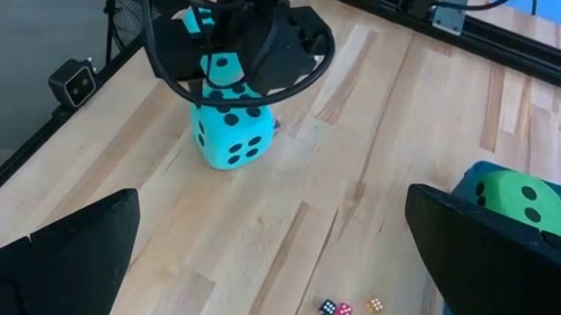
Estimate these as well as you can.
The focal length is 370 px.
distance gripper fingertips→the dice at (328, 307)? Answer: 0.323 metres
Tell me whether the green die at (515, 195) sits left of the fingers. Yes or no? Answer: no
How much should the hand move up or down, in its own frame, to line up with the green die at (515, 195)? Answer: down by 0.137 metres
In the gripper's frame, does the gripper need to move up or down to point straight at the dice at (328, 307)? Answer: down
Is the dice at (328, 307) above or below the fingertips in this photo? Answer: below
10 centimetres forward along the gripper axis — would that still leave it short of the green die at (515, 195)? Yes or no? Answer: yes
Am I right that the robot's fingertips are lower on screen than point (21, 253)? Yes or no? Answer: no
